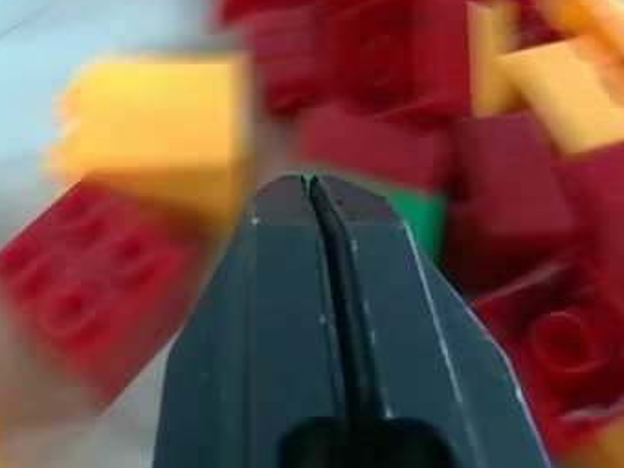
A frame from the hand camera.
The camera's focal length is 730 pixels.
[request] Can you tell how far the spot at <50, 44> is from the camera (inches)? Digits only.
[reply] 8.3
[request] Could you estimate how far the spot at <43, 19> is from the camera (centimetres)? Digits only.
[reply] 21.8
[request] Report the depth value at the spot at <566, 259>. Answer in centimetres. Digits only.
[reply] 15.1
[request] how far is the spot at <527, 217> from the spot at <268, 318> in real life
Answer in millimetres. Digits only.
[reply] 97
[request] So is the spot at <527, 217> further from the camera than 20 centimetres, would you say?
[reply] no
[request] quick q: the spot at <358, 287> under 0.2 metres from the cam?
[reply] yes
